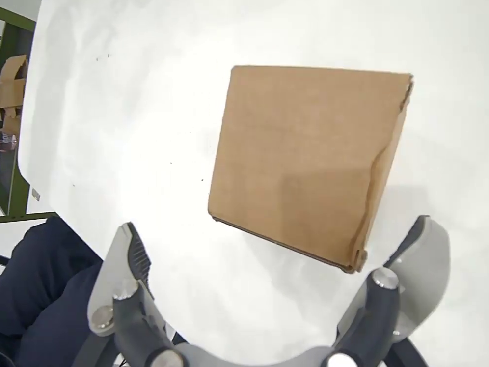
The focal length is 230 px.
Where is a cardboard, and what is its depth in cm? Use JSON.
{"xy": [308, 145], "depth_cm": 10.5}
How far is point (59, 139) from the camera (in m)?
0.325
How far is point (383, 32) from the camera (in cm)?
15.4
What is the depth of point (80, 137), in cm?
30.2
